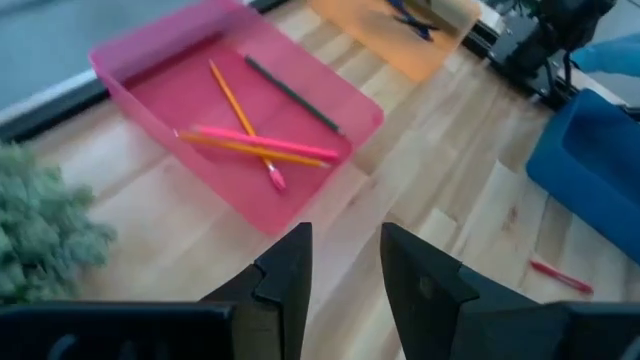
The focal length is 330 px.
- Quick one: fingertip distance to the dark green pencil located at column 321, row 116?
- Around 0.329 m to the dark green pencil located at column 321, row 116.
